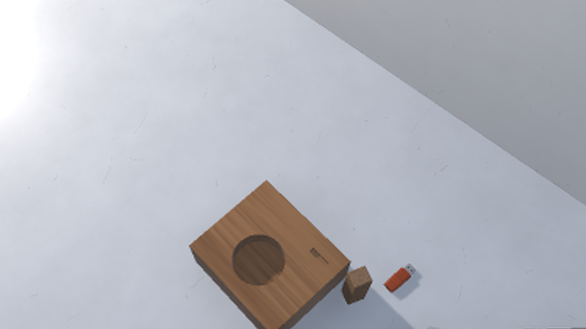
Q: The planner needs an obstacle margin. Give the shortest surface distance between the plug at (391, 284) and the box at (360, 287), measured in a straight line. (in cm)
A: About 2.0 centimetres
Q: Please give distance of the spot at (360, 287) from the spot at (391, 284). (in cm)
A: About 5.6 centimetres
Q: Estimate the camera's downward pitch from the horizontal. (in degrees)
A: About 64°
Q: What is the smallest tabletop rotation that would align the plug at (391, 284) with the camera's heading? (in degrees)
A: About 47°
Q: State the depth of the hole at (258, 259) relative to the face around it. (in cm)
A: About 1.7 centimetres
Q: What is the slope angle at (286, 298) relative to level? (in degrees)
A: About 0°
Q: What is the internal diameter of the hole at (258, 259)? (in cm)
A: About 4.2 centimetres
